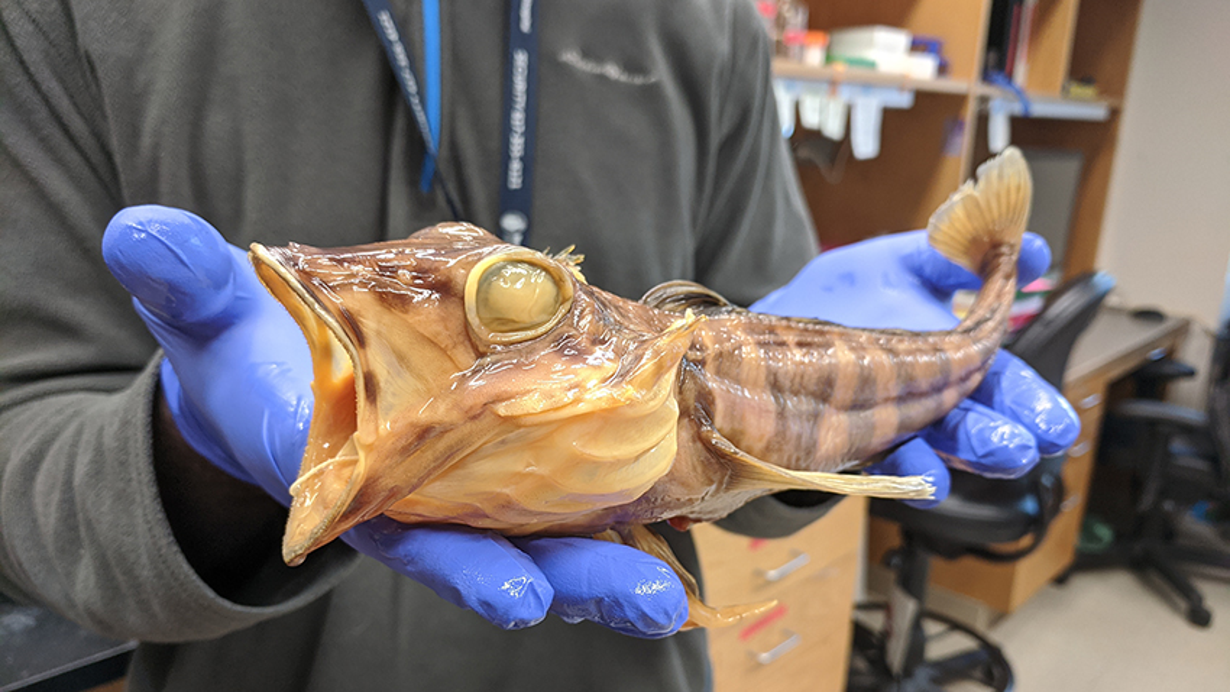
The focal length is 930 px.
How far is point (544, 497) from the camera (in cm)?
29.8
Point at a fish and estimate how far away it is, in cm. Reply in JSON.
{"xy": [608, 385], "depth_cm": 29.1}
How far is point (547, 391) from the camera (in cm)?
28.5
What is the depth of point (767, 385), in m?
0.38
